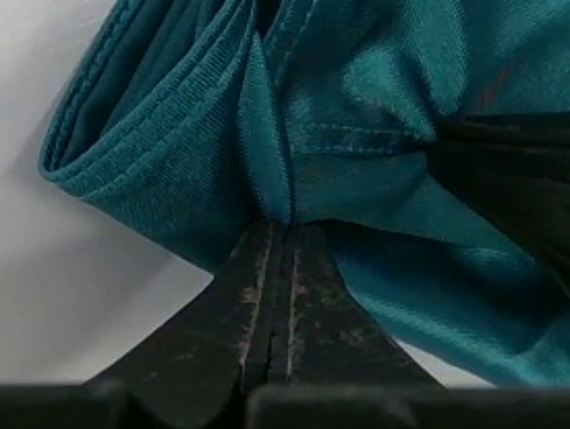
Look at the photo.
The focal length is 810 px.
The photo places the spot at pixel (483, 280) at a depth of 19.4 centimetres.
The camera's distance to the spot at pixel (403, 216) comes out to 18.0 centimetres.
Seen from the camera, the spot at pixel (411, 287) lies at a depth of 18.5 centimetres.
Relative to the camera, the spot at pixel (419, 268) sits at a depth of 18.6 centimetres.
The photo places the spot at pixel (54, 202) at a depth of 15.3 centimetres.
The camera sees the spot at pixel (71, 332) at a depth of 16.2 centimetres.
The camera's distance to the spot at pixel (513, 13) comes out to 17.8 centimetres.
